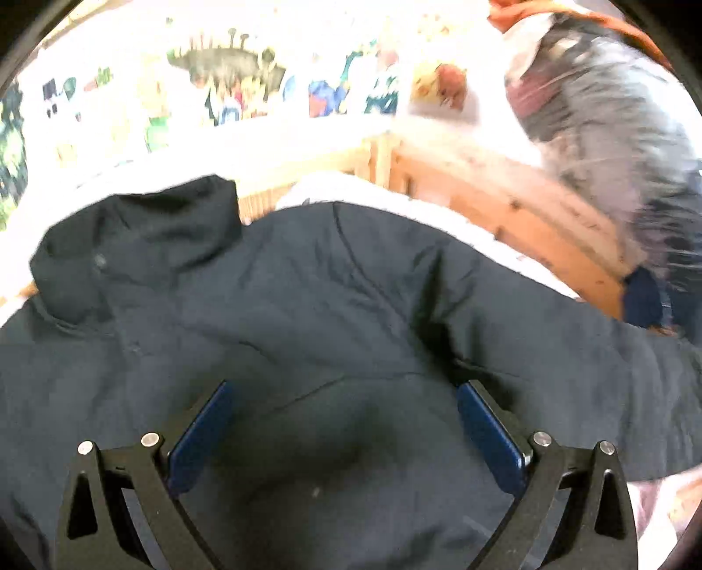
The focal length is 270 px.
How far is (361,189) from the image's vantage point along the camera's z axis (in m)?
0.38

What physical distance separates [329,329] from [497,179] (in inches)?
17.03

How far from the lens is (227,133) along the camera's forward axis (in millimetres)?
425

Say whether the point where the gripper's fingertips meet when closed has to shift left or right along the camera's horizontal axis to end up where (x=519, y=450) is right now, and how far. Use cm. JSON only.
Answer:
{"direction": "right", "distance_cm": 5.1}

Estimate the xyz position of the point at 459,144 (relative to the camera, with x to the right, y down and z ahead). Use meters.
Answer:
(0.232, -0.335, 0.456)

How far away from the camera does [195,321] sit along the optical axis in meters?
0.23

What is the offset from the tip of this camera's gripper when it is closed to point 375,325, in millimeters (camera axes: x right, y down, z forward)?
(24, -18, 99)

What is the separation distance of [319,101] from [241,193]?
0.28m

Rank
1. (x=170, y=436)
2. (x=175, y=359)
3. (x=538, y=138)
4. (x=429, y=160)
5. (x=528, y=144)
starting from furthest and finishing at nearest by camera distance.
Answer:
(x=429, y=160), (x=528, y=144), (x=538, y=138), (x=175, y=359), (x=170, y=436)

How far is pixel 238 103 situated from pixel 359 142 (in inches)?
12.64

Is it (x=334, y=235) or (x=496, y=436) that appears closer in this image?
(x=496, y=436)

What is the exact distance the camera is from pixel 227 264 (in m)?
0.26

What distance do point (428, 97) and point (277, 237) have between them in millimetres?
690

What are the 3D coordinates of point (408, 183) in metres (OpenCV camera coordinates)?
(0.149, -0.300, 0.604)

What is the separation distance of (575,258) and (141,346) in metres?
0.60

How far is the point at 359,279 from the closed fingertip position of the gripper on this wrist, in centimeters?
12.9

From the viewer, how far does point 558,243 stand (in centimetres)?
34.7

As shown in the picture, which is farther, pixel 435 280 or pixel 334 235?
pixel 334 235

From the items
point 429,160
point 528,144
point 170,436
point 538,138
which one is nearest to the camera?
point 170,436

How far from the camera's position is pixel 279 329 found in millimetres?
229

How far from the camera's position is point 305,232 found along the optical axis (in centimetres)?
27.3

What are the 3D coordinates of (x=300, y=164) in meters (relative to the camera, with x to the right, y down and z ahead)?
(-0.098, -0.294, 0.504)

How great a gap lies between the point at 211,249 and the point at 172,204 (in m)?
0.07

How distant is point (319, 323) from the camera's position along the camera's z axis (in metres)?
0.23

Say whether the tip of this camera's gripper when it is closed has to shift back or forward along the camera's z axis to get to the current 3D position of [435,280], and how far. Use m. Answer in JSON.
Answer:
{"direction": "forward", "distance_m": 0.086}

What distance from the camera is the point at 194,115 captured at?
361 mm

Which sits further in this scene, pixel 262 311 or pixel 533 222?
pixel 533 222
